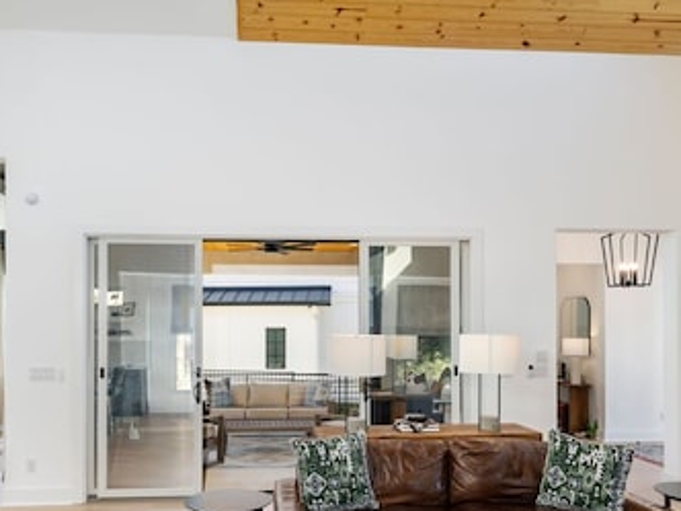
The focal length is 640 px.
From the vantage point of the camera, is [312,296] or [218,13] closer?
[218,13]

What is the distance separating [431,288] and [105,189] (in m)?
2.99

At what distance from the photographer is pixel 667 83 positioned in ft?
20.2

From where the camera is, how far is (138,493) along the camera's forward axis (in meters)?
5.31

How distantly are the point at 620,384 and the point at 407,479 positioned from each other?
598 centimetres

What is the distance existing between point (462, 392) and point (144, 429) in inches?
113

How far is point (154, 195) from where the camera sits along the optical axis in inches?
216

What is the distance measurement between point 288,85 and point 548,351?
10.7 feet

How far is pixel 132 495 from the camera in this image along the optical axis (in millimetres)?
5301

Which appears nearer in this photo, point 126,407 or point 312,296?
point 126,407

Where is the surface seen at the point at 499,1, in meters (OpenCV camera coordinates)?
(1.28, -2.04, 5.55)

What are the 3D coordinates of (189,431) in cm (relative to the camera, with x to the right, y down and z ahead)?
(-136, 159, 552)

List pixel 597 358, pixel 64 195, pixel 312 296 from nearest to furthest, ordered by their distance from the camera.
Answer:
pixel 64 195 → pixel 597 358 → pixel 312 296

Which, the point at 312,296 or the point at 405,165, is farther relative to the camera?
the point at 312,296

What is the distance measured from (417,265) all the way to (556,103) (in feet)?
6.21

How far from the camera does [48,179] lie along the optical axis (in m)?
5.38

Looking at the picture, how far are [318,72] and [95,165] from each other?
6.81 ft

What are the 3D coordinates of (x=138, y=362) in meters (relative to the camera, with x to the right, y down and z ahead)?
(-1.80, 0.96, 5.52)

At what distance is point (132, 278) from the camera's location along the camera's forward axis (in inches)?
218

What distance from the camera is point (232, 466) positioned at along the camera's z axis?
6.73 metres

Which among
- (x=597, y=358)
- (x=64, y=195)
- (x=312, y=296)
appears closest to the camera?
(x=64, y=195)

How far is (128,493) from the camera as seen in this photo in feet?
17.4

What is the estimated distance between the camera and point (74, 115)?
215 inches
